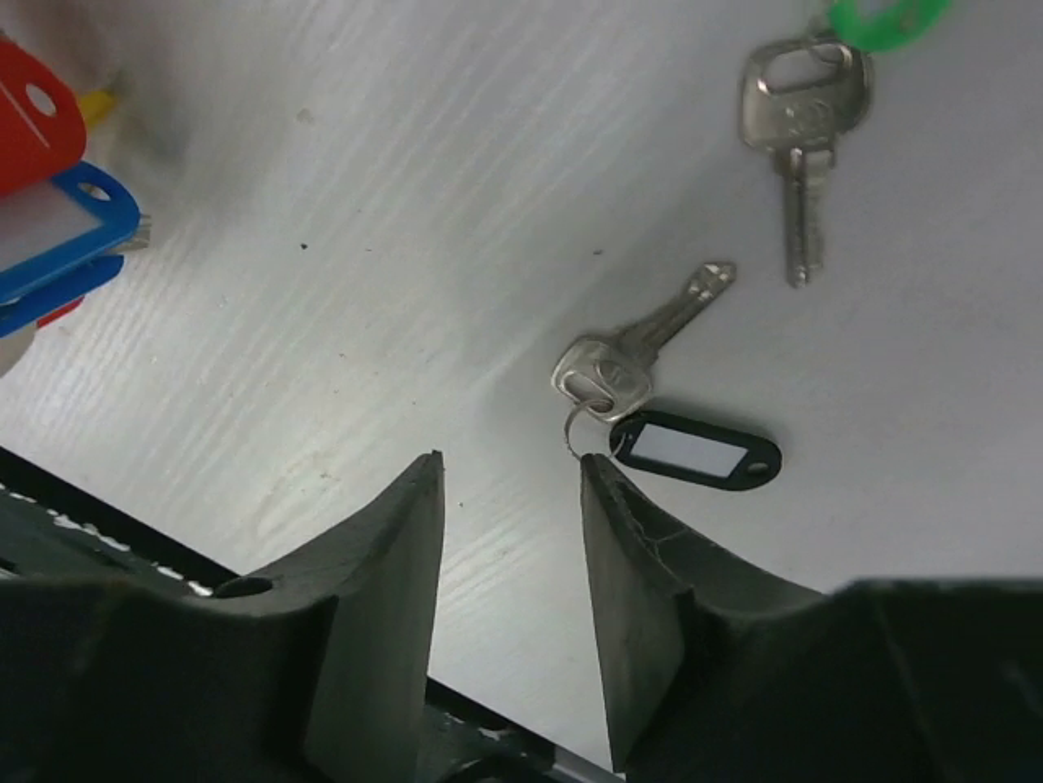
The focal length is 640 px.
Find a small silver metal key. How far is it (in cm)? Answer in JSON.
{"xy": [794, 123], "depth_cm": 12.8}
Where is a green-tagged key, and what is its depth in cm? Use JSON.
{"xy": [882, 31], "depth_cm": 11.7}
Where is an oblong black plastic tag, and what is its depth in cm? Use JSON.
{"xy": [654, 441], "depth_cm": 17.6}
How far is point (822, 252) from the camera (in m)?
0.143
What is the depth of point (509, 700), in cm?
25.9
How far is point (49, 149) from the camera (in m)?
0.120
